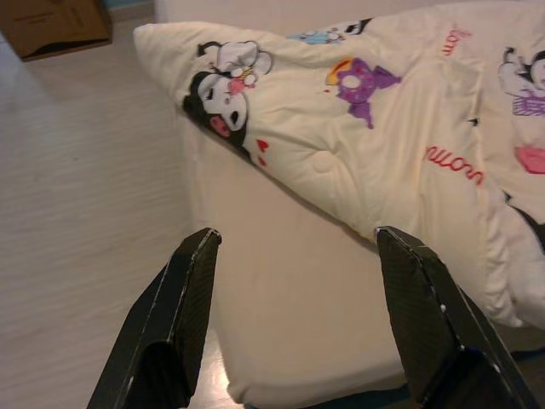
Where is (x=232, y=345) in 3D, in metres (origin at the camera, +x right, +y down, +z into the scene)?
(-0.061, 0.194, 0.479)

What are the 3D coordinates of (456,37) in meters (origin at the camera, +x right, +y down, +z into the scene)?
(0.354, -0.329, 0.687)

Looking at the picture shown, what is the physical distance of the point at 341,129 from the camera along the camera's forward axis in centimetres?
52.4

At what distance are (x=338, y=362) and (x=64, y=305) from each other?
0.795 meters

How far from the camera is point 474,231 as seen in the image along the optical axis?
0.417 m

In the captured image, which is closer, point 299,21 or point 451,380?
point 451,380

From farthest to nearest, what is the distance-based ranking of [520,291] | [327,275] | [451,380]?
[327,275]
[520,291]
[451,380]

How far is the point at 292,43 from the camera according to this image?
22.73 inches

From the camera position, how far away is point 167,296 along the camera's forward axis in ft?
0.250

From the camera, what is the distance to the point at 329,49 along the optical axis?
57.7cm

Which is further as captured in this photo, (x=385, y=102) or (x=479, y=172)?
(x=385, y=102)

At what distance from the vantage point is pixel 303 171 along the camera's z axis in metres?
0.540

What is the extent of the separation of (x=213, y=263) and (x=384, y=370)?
43.3 centimetres

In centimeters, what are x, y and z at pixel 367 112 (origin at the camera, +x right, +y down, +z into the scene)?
(14.2, -14.2, 54.6)

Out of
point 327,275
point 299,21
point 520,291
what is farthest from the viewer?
point 299,21

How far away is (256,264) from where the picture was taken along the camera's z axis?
21.07 inches

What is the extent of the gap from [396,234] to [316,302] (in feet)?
1.371

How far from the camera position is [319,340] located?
47.4 centimetres

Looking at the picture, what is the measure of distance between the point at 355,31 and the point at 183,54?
1.146 feet

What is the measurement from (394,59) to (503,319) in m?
0.421

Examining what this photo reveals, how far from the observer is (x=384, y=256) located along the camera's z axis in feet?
0.358

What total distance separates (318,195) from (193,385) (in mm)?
467

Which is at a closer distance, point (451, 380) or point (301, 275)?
point (451, 380)
